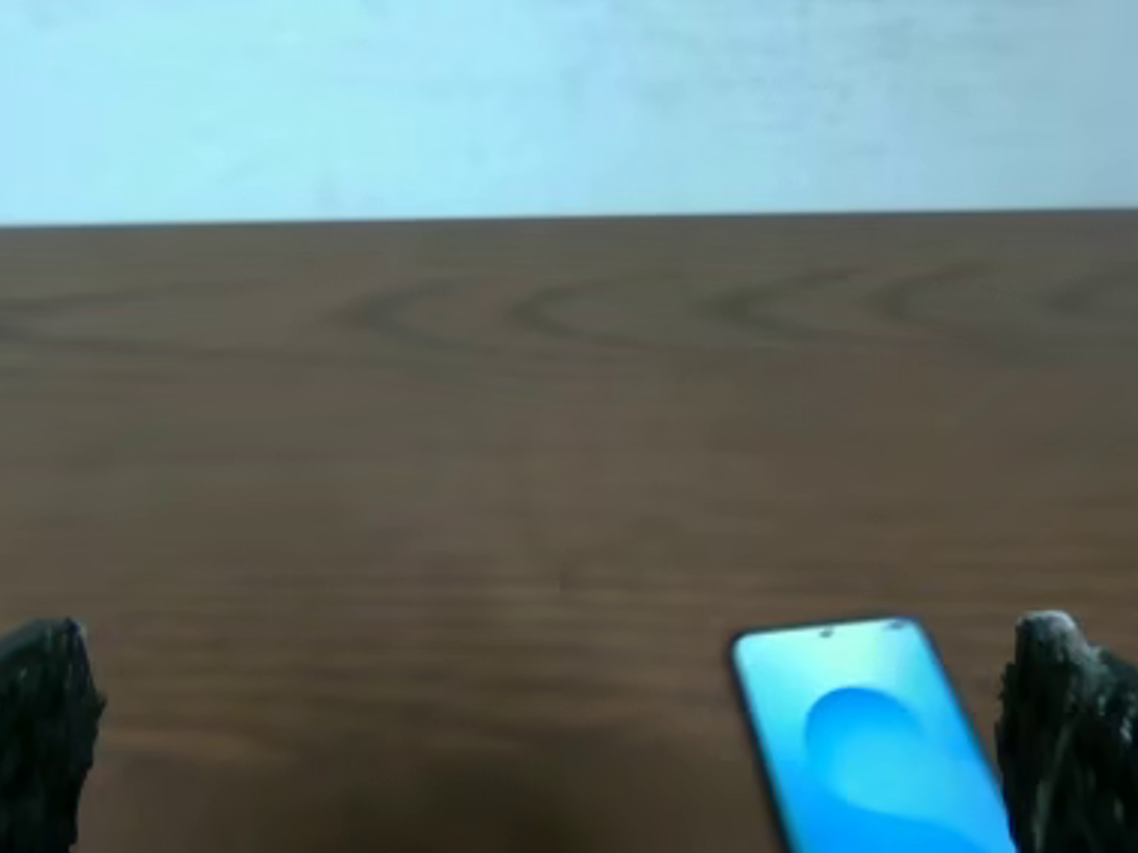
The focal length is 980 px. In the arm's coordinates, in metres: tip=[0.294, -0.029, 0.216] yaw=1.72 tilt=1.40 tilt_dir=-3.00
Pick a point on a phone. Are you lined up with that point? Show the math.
Phone: pixel (875, 764)
Going straight down, the gripper lands: below the picture
Error right in the picture: about 0.111 m
Error up in the picture: about 0.121 m
Picture right, in the arm's axes = (cos(yaw), sin(yaw)) = (cos(1.72), sin(1.72)) = (-0.149, 0.989)
Picture up, in the arm's axes = (-sin(yaw), cos(yaw)) = (-0.989, -0.149)
Move = error right * picture right + error up * picture up = 0.111 * (-0.149, 0.989) + 0.121 * (-0.989, -0.149) = (-0.136, 0.092) m
Target = tip + move = (0.294, -0.029) + (-0.136, 0.092) = (0.158, 0.063) m
Length of the move = sqrt((-0.136)^2 + 0.092^2) = 0.164 m
Lined up (within 0.02 m)? 0.164 >= 0.02, so no
